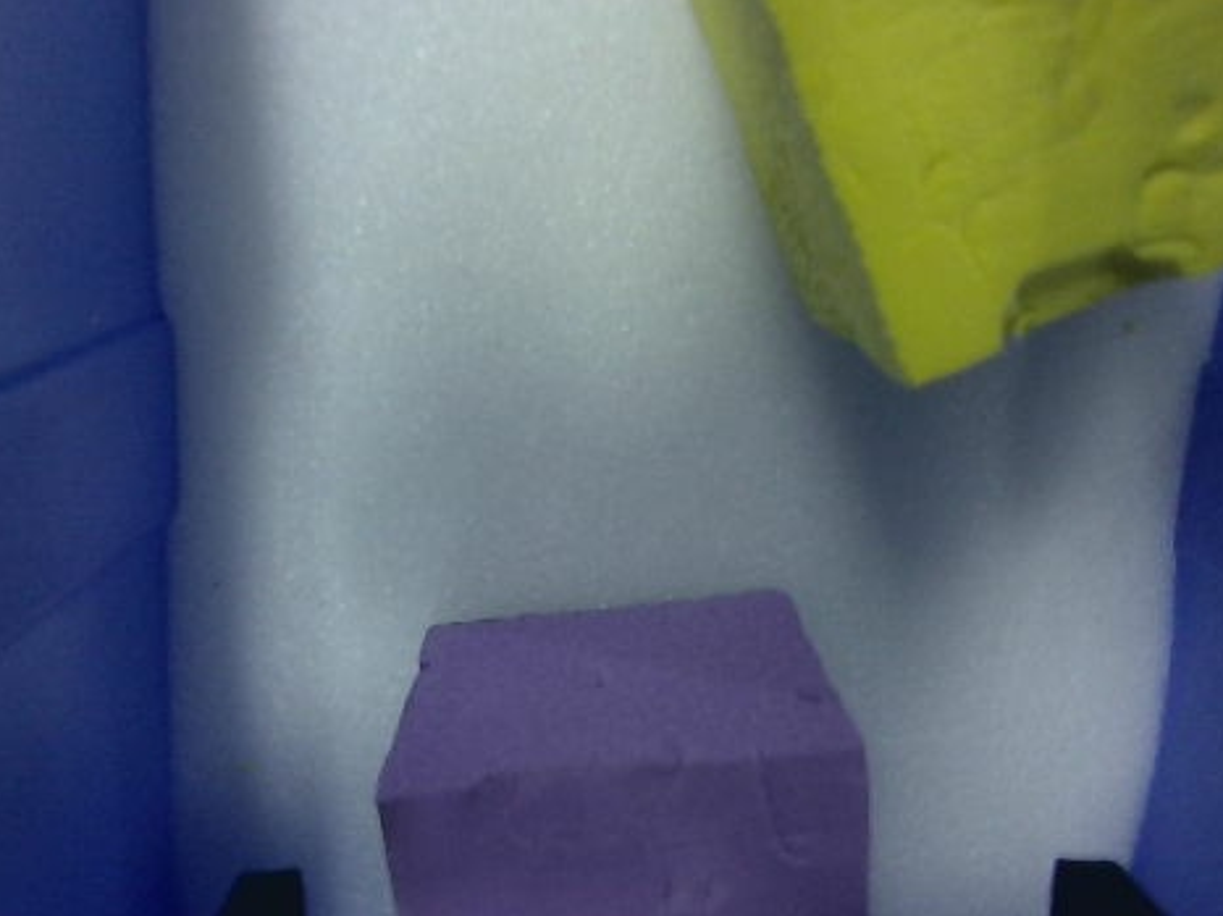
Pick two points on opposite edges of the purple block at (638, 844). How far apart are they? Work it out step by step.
Actual size ≈ 5.9 cm
Edges: (386, 855), (866, 836)
Apparent size = √((866 - 386)² + (855 - 836)²) = 480 px
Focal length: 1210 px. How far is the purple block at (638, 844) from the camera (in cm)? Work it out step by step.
Depth = focal length · actual size / apparent size = 1210 · 5.9 / 480 = 14.9 cm
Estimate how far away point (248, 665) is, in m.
0.201
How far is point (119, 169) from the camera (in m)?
0.176
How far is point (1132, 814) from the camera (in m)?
0.211
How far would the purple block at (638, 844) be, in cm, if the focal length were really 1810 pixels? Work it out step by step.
Depth = focal length · actual size / apparent size = 1810 · 5.9 / 480 = 22.2 cm
